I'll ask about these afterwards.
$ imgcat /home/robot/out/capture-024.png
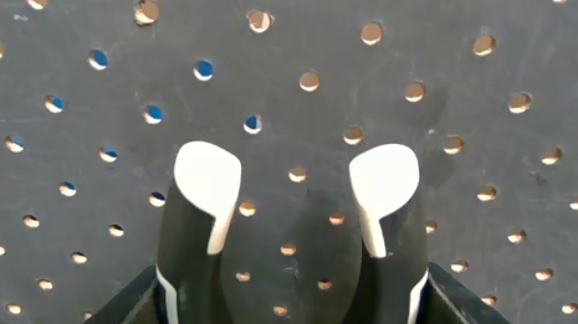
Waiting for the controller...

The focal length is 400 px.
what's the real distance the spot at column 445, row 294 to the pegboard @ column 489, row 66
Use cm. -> 5.4
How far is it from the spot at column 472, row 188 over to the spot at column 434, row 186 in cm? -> 1.1
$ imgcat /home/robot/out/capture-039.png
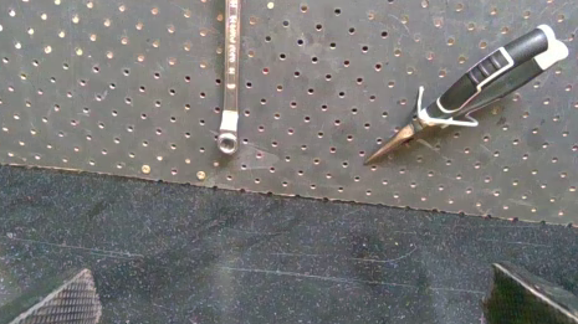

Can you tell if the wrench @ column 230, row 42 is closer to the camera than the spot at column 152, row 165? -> yes
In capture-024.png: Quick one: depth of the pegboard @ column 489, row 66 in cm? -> 9.5
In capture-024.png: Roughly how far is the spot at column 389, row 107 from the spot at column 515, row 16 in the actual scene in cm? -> 3.4
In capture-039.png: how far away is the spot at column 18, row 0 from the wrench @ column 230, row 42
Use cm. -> 17.3
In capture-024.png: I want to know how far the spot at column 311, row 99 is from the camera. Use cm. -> 10.0
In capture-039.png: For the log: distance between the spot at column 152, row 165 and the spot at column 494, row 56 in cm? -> 29.5
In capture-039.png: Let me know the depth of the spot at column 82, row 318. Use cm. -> 9.5
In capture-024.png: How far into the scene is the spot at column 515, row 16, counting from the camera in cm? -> 9.0
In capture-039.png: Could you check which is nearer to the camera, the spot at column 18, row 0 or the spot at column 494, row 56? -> spot at column 494, row 56
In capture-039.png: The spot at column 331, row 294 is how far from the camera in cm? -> 29.6
